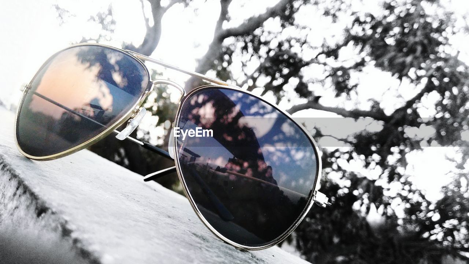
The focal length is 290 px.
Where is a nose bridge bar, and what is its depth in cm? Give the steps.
Position in the image: (179, 69)
Edge pixels: (125, 51), (237, 86)
Apparent size = √((237 - 125)² + (86 - 51)²) = 117 px
Real size ≈ 5.1 cm
Depth = focal length × real size / apparent size = 290 × 5.1 / 117 = 12.6 cm
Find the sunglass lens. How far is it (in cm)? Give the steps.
Position in the image: (244, 165)
Edge pixels: (199, 90), (285, 232)
Apparent size = √((285 - 199)² + (232 - 90)²) = 166 px
Real size ≈ 5.8 cm
Depth = focal length × real size / apparent size = 290 × 5.8 / 166 = 10.1 cm
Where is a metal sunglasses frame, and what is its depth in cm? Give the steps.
Position in the image: (183, 99)
Edge pixels: (35, 76), (328, 203)
Apparent size = √((328 - 35)² + (203 - 76)²) = 319 px
Real size ≈ 11.9 cm
Depth = focal length × real size / apparent size = 290 × 11.9 / 319 = 10.8 cm
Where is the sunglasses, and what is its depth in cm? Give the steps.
Position in the image: (203, 147)
Edge pixels: (34, 79), (327, 201)
Apparent size = √((327 - 34)² + (201 - 79)²) = 317 px
Real size ≈ 11.6 cm
Depth = focal length × real size / apparent size = 290 × 11.6 / 317 = 10.6 cm
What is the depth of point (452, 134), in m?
0.18
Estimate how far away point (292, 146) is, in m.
0.11
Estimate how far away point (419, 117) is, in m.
0.19
